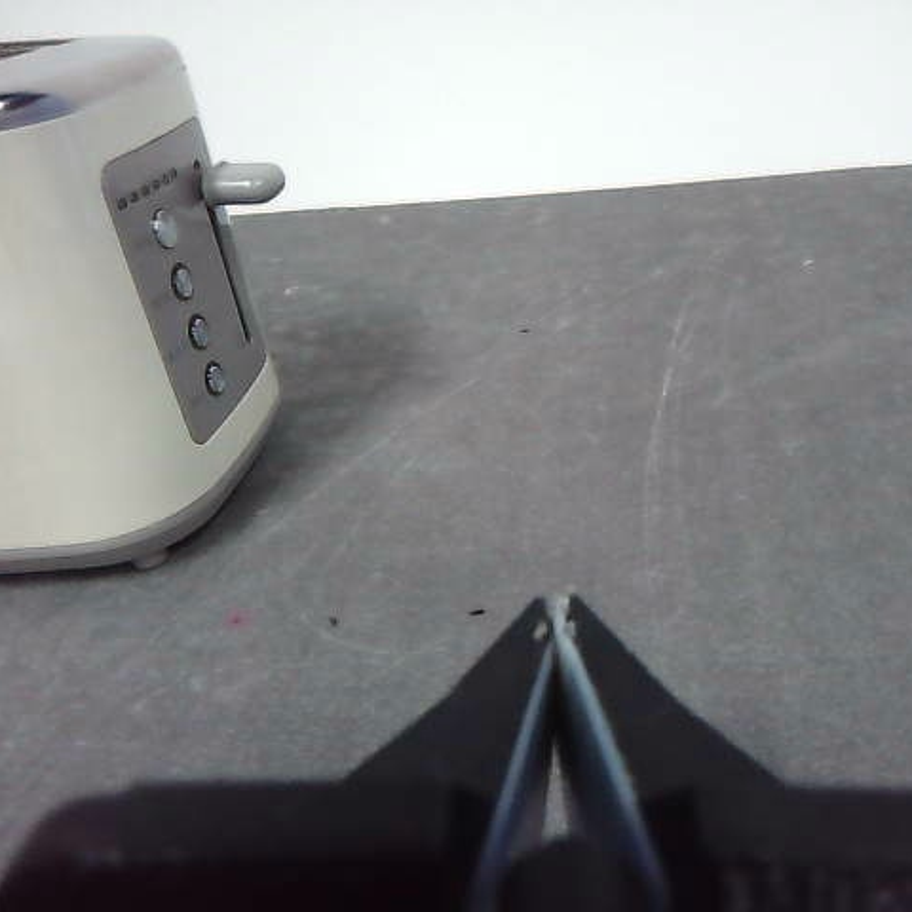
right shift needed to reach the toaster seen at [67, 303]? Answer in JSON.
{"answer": false}
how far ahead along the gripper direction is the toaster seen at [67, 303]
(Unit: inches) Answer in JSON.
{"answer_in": 7.0}
